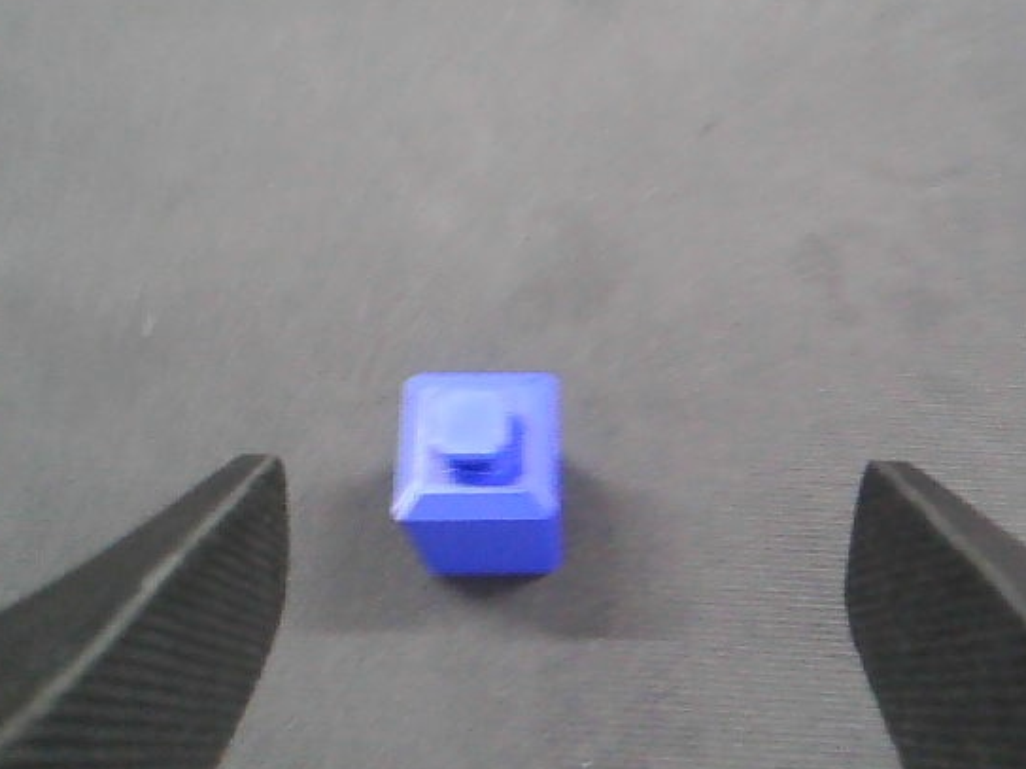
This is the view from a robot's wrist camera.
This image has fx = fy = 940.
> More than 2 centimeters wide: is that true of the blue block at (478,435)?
Yes
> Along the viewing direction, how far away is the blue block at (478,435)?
26.2 centimeters
